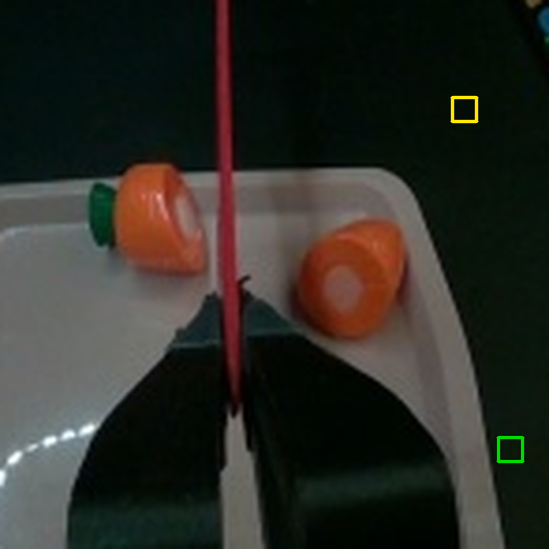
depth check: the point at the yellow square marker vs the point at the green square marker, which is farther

point at the yellow square marker

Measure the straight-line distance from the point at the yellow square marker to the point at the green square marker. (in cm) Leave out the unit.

15.0

